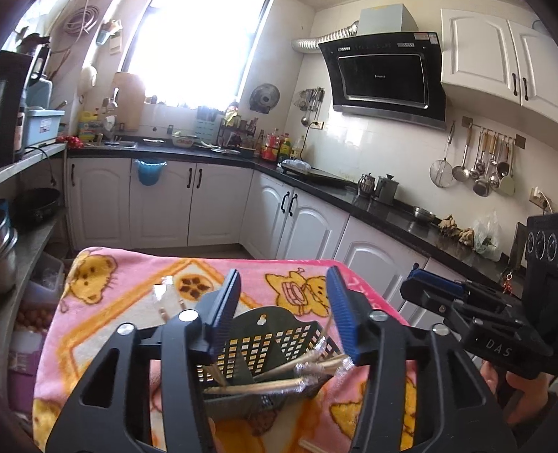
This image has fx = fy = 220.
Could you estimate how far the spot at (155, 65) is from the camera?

Around 1.211 m

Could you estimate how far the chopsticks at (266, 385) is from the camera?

Around 0.163 m

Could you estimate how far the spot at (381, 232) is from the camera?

Around 0.790 m

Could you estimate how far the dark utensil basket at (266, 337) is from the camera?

Around 0.250 m

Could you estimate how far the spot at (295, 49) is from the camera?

Around 1.708 m

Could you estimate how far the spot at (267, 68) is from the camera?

Around 1.691 m

